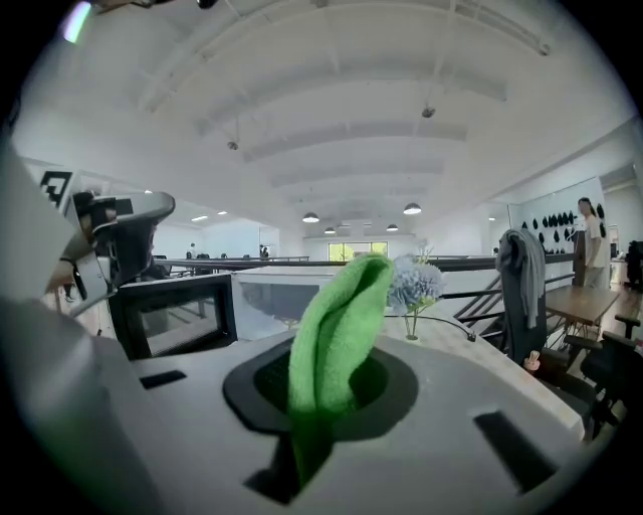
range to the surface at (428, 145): 2652 mm
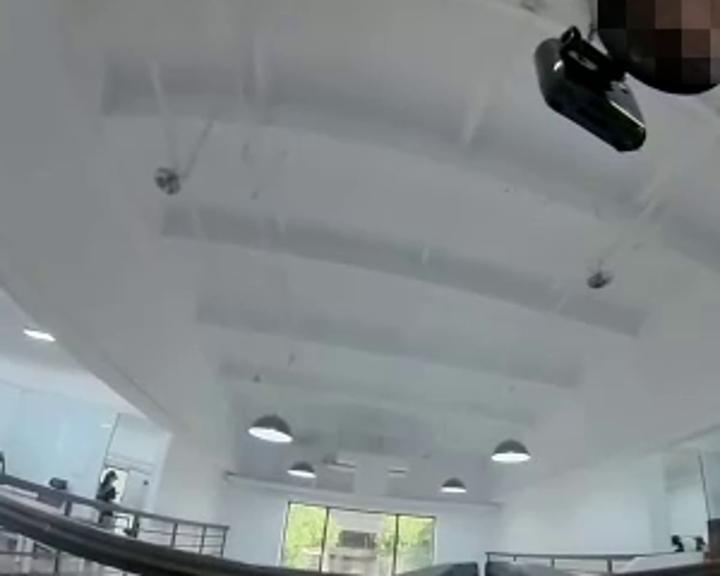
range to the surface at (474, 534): 5566 mm
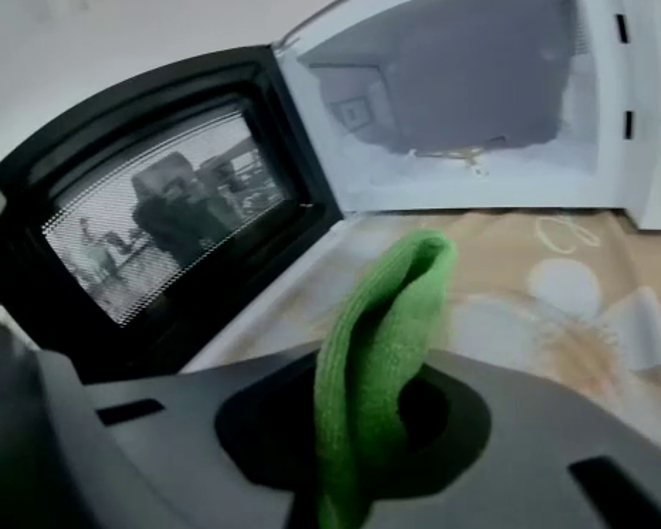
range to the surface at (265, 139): 209 mm
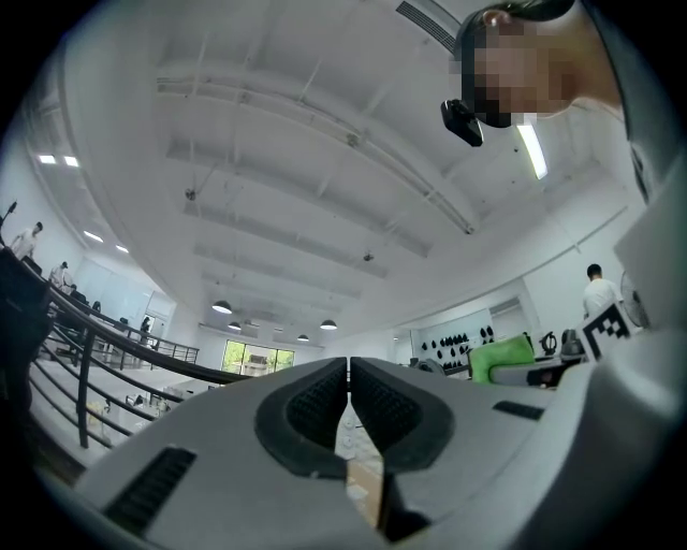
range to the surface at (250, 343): 5896 mm
